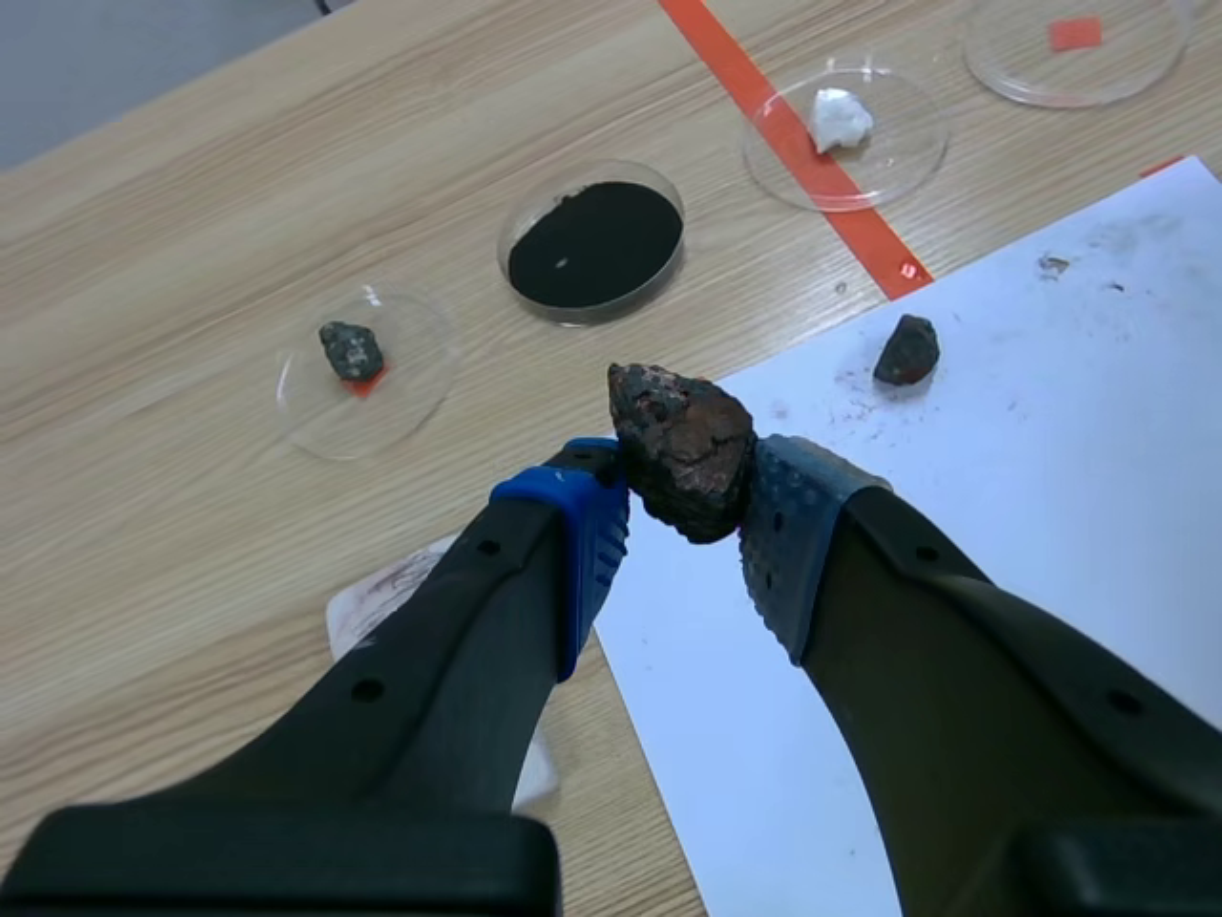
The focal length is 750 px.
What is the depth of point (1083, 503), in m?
0.257
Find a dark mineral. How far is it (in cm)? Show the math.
Pixel: (682, 440)
Edge pixels: (623, 453), (753, 453)
Size in pixels = 753 − 623 = 130 px
Actual size ≈ 2.3 cm
Distance from the camera = focal length × actual size ÷ size in pixels = 750 × 2.3 ÷ 130 = 13.3 cm
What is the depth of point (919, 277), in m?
0.309
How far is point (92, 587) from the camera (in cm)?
33.4
